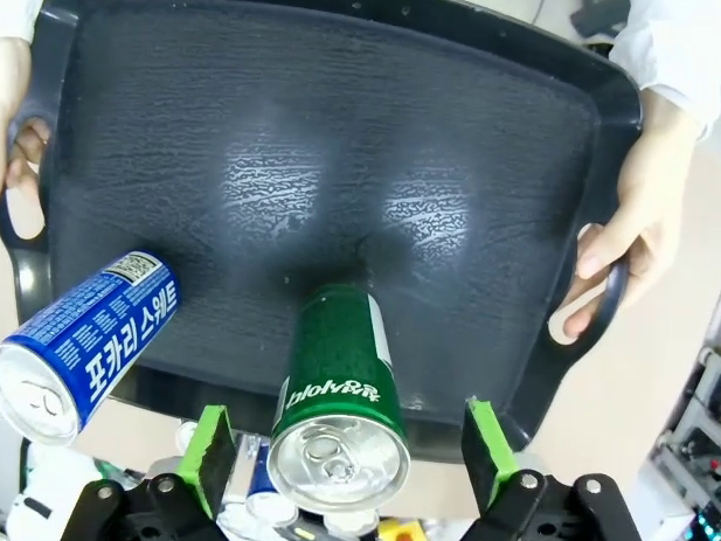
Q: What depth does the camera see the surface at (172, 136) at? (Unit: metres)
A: 0.262
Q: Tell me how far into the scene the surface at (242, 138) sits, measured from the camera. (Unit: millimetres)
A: 267
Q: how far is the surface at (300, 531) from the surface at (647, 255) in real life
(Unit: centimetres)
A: 73.1
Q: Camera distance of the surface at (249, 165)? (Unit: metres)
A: 0.273
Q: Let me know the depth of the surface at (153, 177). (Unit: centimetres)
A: 27.0
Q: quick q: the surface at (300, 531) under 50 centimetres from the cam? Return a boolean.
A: False
